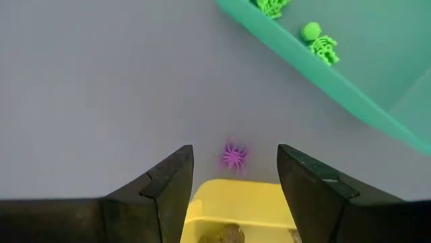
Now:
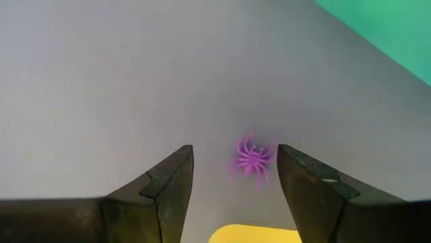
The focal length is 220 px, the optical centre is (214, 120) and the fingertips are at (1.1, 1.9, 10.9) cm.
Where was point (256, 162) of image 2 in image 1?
[236, 159]
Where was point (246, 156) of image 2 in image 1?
[229, 154]
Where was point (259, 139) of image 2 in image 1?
[238, 142]
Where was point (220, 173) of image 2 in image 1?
[210, 166]
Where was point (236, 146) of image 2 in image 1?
[221, 146]
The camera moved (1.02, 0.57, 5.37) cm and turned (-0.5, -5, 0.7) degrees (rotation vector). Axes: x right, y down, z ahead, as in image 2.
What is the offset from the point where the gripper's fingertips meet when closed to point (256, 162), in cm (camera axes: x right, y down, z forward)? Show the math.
Same point in image 1: (236, 159)
Lens distortion: small
With the camera's turn undone = (236, 159) rotated by (0.5, 5, -0.7) degrees = (256, 157)
Disparity in y = 157 - 162 = -5 px, too small to triangulate
Depth by eye ≈ 13.3 cm
Right of the camera = (x - centre x) · depth / focal length = (256 - 214) · 13.3 / 220 = 2.5 cm
Down from the camera = (y - centre y) · depth / focal length = (162 - 120) · 13.3 / 220 = 2.5 cm
Offset = (right, down, depth) - fingertips = (2.5, 2.5, 13.3) - (1.1, 1.9, 10.9) = (1.4, 0.6, 2.4) cm
Between the fingers? no
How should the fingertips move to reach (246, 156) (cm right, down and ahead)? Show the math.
Same point in image 1: (229, 154)
Lens distortion: small
With the camera's turn undone = (229, 154) rotated by (0.5, 5, -0.7) degrees = (249, 152)
Disparity in y = 152 - 156 = -4 px, too small to triangulate
Depth by eye ≈ 13.3 cm
Right of the camera = (x - centre x) · depth / focal length = (246 - 214) · 13.3 / 220 = 1.9 cm
Down from the camera = (y - centre y) · depth / focal length = (156 - 120) · 13.3 / 220 = 2.2 cm
Offset = (right, down, depth) - fingertips = (1.9, 2.2, 13.3) - (1.1, 1.9, 10.9) = (0.8, 0.3, 2.4) cm
Between the fingers? no
